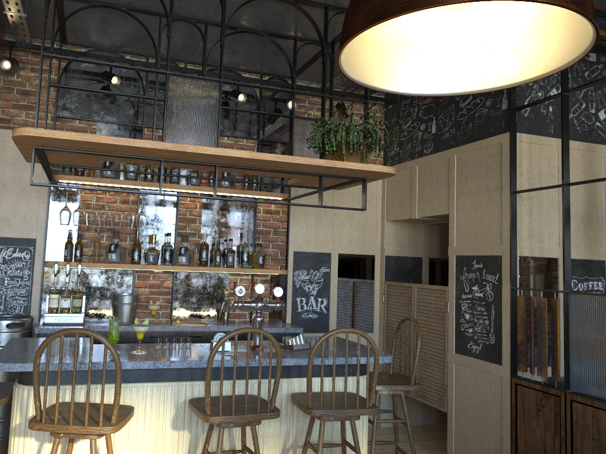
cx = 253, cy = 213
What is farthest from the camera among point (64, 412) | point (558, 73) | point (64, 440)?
point (558, 73)

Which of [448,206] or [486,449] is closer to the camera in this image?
[486,449]

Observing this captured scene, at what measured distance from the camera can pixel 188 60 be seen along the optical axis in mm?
4709

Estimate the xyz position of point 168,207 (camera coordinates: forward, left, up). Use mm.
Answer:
(4619, 754, 56)

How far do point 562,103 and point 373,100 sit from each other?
6.58 feet

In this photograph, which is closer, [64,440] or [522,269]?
[64,440]

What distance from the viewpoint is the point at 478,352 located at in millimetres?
3859

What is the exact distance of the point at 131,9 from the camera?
3.78m

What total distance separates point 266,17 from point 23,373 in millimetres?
2846

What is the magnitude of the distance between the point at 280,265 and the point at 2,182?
2.50 metres

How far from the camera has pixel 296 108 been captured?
5.08 meters

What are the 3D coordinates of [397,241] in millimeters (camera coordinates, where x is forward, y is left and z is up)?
(5212, -1439, -279)

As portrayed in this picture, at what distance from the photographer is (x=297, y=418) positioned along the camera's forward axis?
10.3ft

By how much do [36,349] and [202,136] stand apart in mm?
1595

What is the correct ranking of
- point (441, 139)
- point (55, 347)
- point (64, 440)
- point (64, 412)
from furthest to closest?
point (441, 139) > point (55, 347) > point (64, 440) > point (64, 412)

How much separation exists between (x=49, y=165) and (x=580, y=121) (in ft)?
12.8

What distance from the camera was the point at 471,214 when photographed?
158 inches

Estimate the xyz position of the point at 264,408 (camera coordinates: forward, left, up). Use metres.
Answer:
(2.78, -0.06, -1.04)

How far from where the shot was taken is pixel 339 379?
128 inches

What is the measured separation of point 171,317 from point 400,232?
7.90 feet

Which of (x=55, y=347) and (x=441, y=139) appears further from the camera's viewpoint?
(x=441, y=139)

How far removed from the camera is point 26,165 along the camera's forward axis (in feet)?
14.1

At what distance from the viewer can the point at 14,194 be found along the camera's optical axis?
4.24m
